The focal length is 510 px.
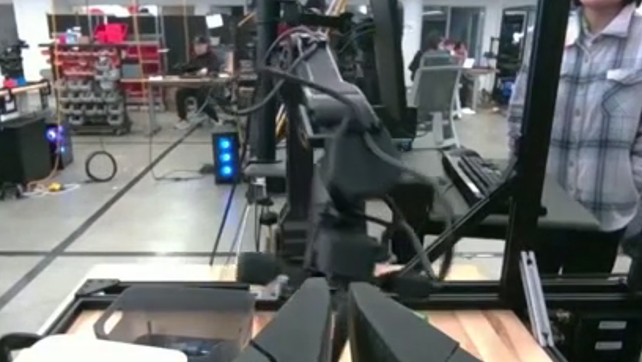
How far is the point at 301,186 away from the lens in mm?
778

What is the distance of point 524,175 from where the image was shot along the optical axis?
71.2 centimetres

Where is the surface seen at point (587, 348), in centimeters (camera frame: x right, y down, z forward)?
(38.4, 24.3, 74.0)

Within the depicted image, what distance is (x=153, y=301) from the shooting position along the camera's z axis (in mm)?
598

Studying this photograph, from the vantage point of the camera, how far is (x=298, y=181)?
0.776 metres

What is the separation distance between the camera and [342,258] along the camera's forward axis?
1.491 feet

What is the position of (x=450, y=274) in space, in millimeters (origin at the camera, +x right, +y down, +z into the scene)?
(200, 146, 794)

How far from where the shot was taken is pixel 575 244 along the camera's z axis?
0.851 meters

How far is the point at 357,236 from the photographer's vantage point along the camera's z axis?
0.455 meters

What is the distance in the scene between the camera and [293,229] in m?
0.781

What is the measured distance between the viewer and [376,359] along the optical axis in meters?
0.082
